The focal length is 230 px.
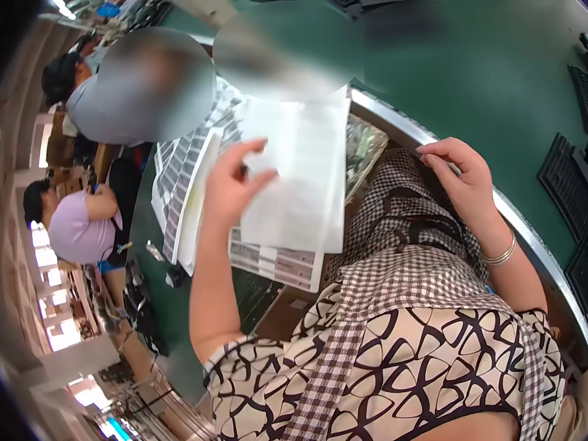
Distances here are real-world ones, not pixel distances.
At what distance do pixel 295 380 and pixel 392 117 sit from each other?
38.6cm

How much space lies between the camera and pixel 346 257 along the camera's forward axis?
466mm

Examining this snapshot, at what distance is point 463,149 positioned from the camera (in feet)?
0.63

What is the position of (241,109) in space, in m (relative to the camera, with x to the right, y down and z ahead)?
(-0.110, -0.221, 0.408)

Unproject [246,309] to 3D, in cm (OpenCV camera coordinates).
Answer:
(-10.3, 18.6, 44.2)

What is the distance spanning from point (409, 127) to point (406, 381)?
1.154ft

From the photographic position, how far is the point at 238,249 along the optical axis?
42.5 cm

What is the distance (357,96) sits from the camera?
0.34 meters

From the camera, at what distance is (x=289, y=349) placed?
20.2 cm

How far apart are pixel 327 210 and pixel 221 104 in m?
0.34

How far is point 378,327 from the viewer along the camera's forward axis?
0.17 meters

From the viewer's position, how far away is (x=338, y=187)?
0.33 meters

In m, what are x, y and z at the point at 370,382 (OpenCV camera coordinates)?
(0.058, 0.132, 0.140)

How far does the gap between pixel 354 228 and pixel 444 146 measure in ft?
1.02

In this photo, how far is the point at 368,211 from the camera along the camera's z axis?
0.50m

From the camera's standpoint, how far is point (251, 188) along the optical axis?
269 mm
